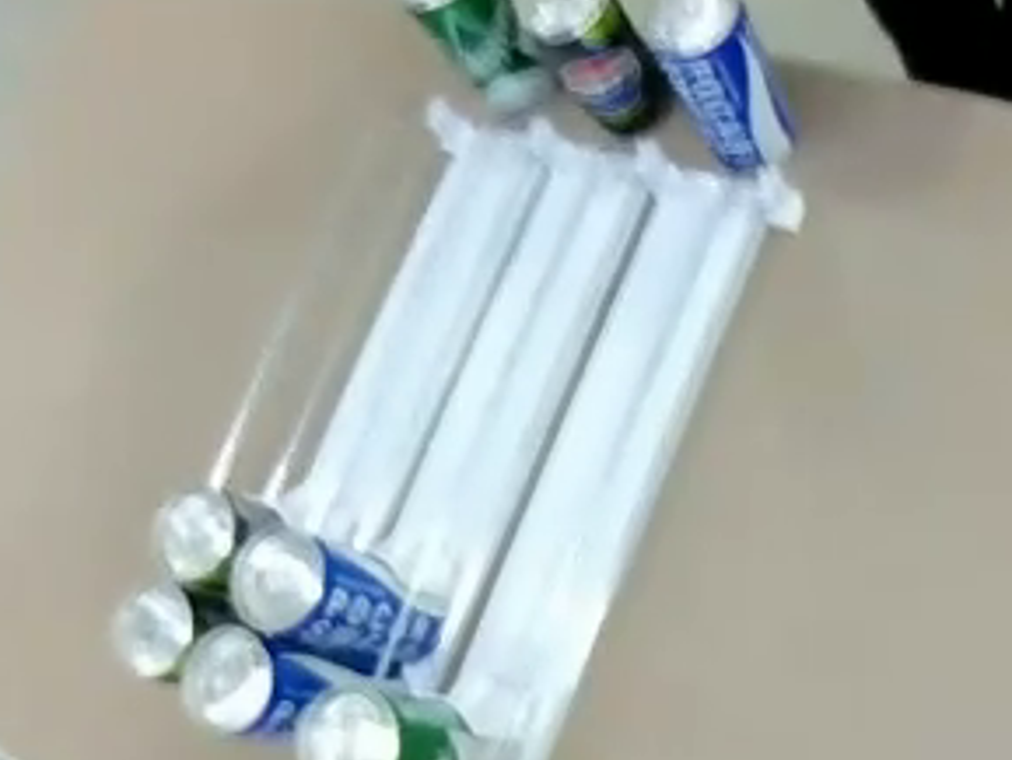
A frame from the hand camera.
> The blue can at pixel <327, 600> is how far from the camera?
I'd estimate 0.58m.
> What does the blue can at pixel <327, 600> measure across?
Looks like 0.05m.
